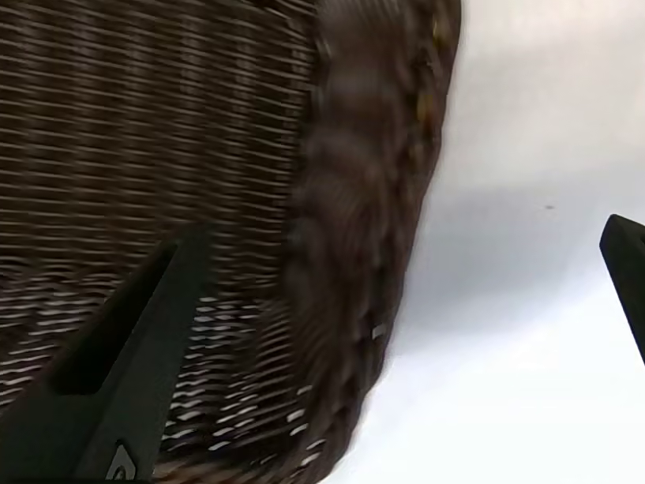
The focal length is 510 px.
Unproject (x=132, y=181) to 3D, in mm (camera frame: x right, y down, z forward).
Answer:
(-88, -28, 244)

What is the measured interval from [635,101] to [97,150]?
0.270 metres

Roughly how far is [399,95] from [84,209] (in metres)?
0.158

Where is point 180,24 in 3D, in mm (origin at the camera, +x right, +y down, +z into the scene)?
(-61, -94, 228)

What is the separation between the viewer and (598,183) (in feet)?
0.888

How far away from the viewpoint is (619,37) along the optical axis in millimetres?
251

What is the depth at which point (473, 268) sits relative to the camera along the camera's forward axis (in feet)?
0.933

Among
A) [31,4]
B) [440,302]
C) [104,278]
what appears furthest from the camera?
[440,302]

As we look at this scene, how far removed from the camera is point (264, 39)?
0.760 ft

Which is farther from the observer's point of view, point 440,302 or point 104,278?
point 440,302

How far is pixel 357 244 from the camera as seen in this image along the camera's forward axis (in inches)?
7.51

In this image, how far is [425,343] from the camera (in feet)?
0.977

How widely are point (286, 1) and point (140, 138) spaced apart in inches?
3.53

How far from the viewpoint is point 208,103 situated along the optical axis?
0.237 m

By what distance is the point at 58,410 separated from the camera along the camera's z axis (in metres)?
0.075

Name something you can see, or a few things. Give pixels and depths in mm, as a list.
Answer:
- basket (48, 126): 236 mm

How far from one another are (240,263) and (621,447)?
0.905ft

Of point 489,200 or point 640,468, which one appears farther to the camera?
point 640,468
